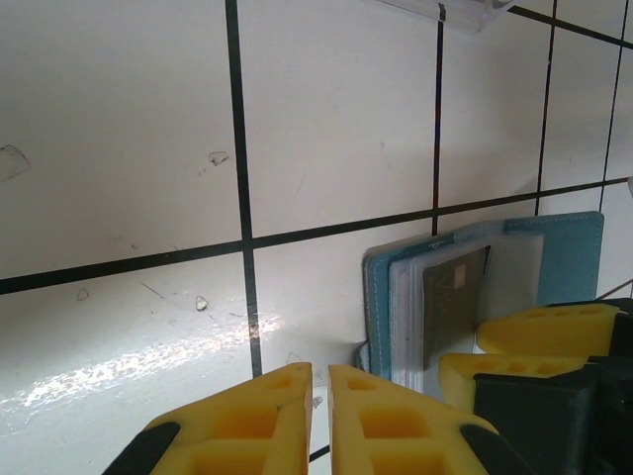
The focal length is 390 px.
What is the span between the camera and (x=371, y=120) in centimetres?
15.9

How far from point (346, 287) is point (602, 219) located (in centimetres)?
15.4

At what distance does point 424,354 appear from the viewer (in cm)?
18.5

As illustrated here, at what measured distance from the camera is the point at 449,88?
0.600 feet

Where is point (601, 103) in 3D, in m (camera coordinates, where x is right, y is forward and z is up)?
(0.204, 0.275, 0.097)

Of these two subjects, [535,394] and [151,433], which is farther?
[535,394]

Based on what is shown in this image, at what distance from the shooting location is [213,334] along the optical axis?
13.5 centimetres

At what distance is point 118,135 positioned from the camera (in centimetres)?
10.9

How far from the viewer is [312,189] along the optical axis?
148 mm

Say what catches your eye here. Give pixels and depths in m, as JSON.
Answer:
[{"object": "bench", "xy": [119, 119], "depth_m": 0.108}]

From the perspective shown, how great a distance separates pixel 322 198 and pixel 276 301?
0.142 feet

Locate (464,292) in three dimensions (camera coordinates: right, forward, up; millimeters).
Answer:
(75, 195, -26)

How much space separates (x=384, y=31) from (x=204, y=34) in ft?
0.247

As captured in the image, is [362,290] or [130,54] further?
[362,290]

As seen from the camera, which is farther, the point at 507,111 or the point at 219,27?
the point at 507,111

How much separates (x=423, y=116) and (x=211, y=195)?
105mm

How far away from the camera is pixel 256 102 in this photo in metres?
0.130

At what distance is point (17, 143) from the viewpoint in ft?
0.317
